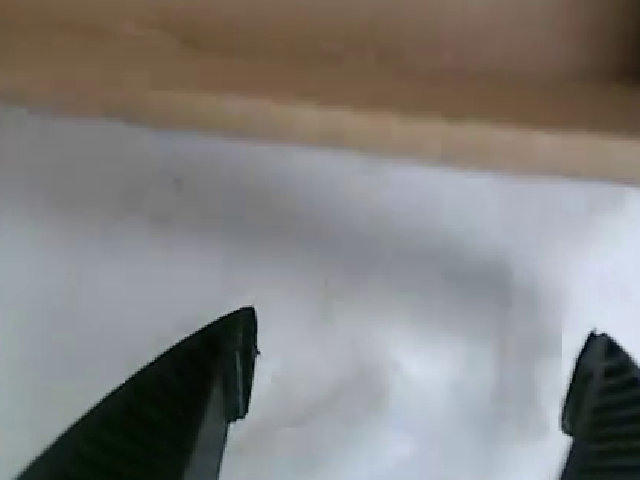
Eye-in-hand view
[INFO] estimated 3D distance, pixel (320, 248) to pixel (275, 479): 5.7 centimeters
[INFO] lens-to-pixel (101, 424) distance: 10.1 centimeters
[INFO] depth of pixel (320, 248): 14.5 centimeters
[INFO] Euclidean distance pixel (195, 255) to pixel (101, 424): 5.4 centimeters
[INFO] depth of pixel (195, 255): 14.9 centimeters
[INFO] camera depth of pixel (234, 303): 15.1 centimeters
